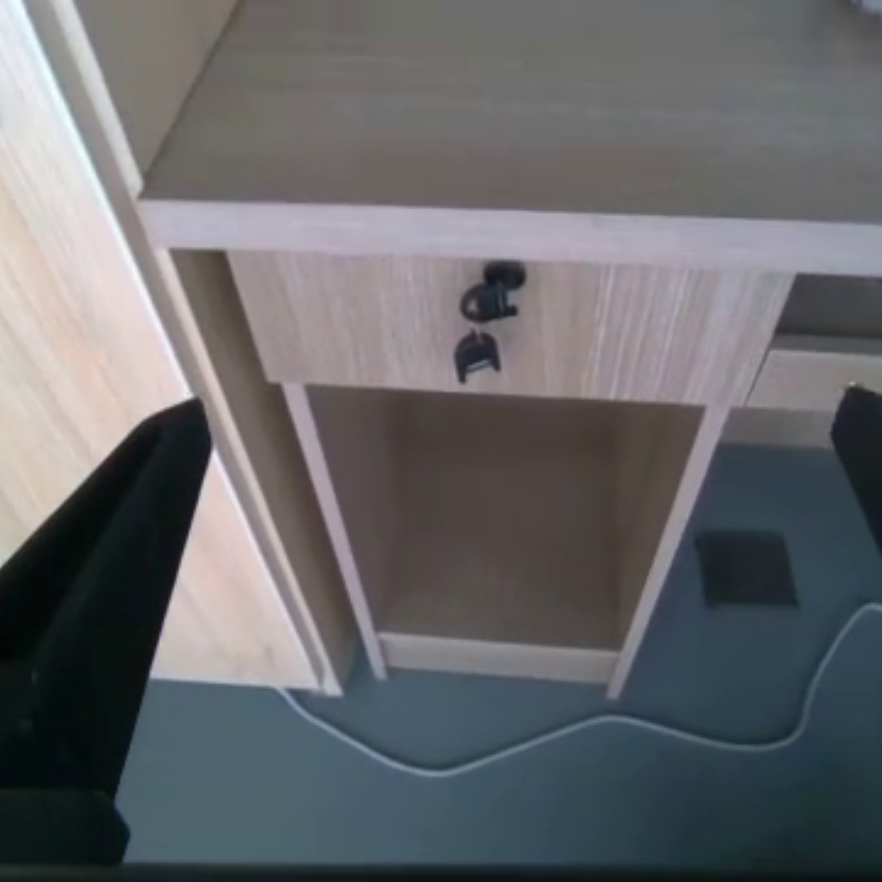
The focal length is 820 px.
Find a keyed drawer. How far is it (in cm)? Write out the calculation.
Position in the image: (621, 331)
Edge pixels: (248, 316), (767, 339)
Size in pixels = sqrt((767 - 248)^2 + (339 - 316)^2) = 520 px
True size ≈ 30.0 cm
Depth = focal length * true size / size in pixels = 820 * 30.0 / 520 = 47.3 cm
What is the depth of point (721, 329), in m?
0.465
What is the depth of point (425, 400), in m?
1.090
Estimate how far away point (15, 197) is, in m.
0.399
